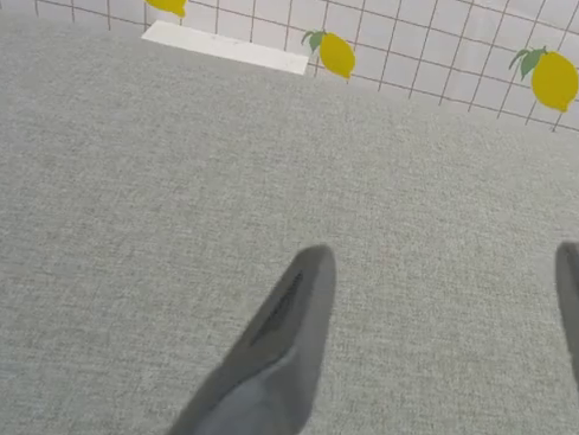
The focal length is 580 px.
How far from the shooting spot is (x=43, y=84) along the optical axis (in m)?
0.309

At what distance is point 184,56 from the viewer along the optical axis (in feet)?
1.236

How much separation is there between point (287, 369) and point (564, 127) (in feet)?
2.978

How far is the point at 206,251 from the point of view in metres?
0.227

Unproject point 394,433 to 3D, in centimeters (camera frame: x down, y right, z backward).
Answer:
(6.6, 3.2, -17.5)

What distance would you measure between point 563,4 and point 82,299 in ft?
2.536

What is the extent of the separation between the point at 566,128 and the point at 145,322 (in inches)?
33.18

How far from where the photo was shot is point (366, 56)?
85.1 cm

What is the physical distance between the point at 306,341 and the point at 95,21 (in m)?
0.895

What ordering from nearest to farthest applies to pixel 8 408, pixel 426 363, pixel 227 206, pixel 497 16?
pixel 8 408, pixel 426 363, pixel 227 206, pixel 497 16

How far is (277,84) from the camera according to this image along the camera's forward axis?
36.0cm

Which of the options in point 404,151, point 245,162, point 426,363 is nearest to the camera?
point 426,363

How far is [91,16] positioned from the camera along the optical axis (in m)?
0.880

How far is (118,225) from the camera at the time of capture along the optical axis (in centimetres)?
23.4

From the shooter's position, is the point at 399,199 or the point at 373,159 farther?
the point at 373,159

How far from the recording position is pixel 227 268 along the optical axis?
0.725ft

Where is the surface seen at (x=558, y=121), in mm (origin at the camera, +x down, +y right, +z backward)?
(-156, 423, -859)

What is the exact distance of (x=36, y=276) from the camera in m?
0.211

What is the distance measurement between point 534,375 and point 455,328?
33 millimetres

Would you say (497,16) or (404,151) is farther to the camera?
(497,16)

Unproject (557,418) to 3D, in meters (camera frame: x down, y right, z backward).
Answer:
(0.069, 0.090, -0.183)

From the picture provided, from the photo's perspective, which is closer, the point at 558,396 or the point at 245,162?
the point at 558,396

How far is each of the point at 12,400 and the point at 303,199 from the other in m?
0.128
